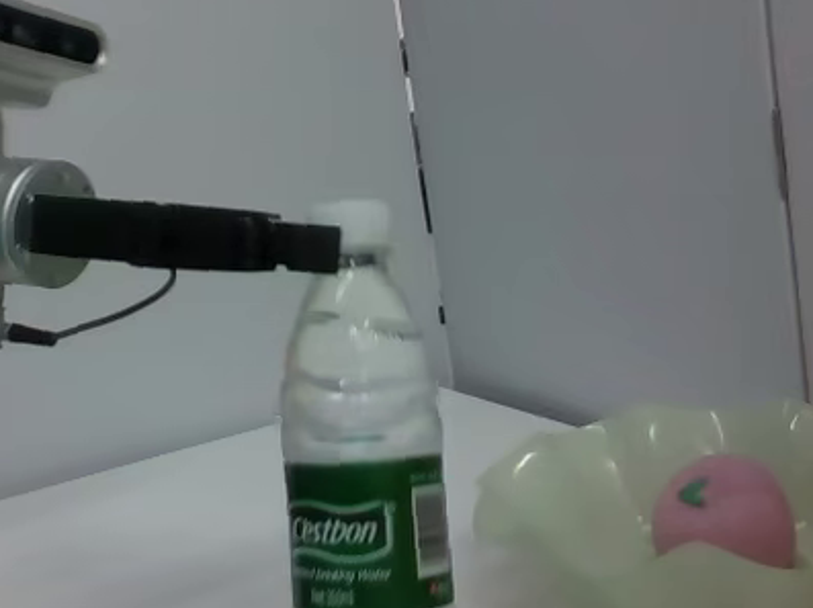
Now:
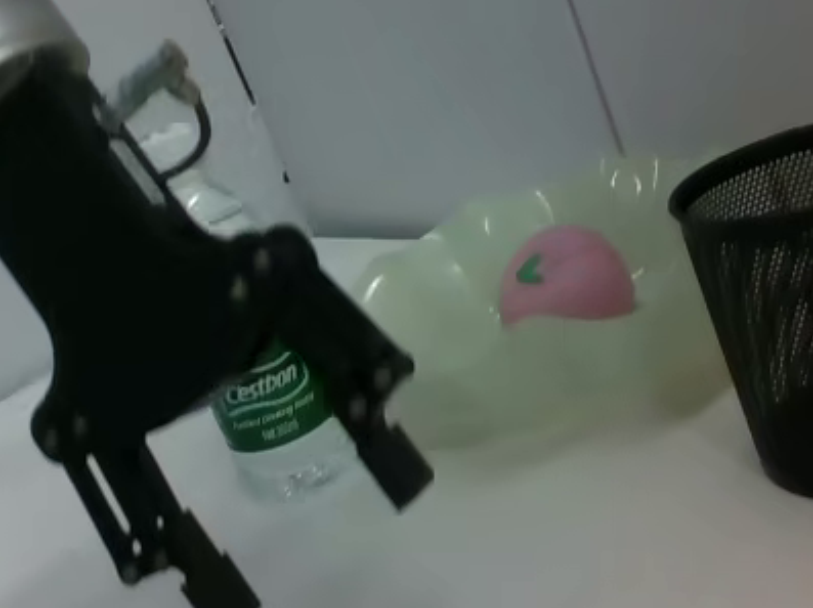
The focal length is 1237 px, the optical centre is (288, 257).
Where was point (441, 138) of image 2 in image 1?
[618, 331]
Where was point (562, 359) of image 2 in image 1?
[714, 593]
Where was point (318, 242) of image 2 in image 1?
[462, 397]
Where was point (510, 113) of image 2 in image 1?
[699, 328]
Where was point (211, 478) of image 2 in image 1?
hidden
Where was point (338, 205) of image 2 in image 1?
[492, 367]
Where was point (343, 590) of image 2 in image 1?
out of view
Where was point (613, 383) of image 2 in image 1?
out of view
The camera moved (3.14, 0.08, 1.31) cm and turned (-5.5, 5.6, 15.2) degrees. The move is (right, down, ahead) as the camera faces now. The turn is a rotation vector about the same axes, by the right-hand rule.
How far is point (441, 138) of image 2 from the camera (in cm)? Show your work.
Match in image 1: (618, 331)
Lens distortion: small
Without the rotation = (618, 331) rotated by (5.5, -5.6, -15.2) degrees = (485, 141)
Shift in x = 485 - 441 = 44 px
Pixels from centre = 485 - 288 = 197 px
Depth = (focal length · move right - pixels from centre · move ahead) / shift = (1237 · 3.14 - 197 · 1.31) / 44 = (3884.18 - 258.07) / 44 = 3626.11 / 44 = 82.4 cm
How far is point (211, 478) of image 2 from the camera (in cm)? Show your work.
Match in image 1: hidden, so can't triangulate
Depth ≈ 64.0 cm
